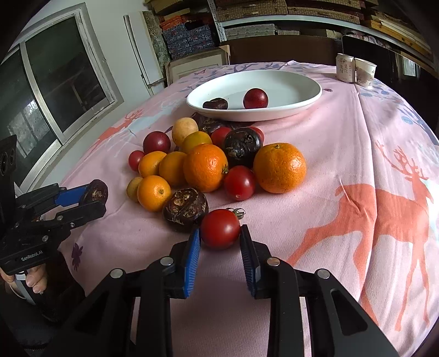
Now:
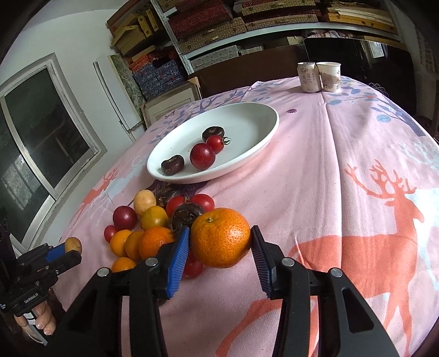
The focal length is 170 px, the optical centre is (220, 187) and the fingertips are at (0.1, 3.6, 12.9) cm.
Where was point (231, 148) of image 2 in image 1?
[274, 102]
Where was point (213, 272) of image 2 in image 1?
[266, 198]
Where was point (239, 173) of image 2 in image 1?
[283, 122]
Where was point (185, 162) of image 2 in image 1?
[229, 105]
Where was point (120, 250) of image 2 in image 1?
[153, 168]
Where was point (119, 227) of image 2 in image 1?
[150, 151]
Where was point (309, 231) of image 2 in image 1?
[351, 177]
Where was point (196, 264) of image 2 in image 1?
[252, 183]
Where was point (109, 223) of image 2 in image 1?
[135, 149]
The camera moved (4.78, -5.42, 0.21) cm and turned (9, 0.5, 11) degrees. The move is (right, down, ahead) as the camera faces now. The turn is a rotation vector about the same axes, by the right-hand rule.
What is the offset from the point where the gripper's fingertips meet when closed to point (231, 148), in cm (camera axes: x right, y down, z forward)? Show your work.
Same point in image 1: (274, 102)
Lens distortion: too large to triangulate
Depth by eye ≈ 28.3 cm
Right of the camera ≈ 1.9 cm
Down from the camera ≈ -6.7 cm
Offset = (right, down, depth) - fingertips = (1.9, -6.7, 28.3) - (0.1, 3.6, 12.9) = (1.8, -10.3, 15.4) cm
Would the fingertips close on that exact spot? no
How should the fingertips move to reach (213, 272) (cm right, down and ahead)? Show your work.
Same point in image 1: (266, 198)
Lens distortion: too large to triangulate
Depth by eye ≈ 14.1 cm
Right of the camera ≈ -0.6 cm
Down from the camera ≈ 7.8 cm
Offset = (right, down, depth) - fingertips = (-0.6, 7.8, 14.1) - (0.1, 3.6, 12.9) = (-0.7, 4.2, 1.2) cm
Would the fingertips close on that exact spot? no
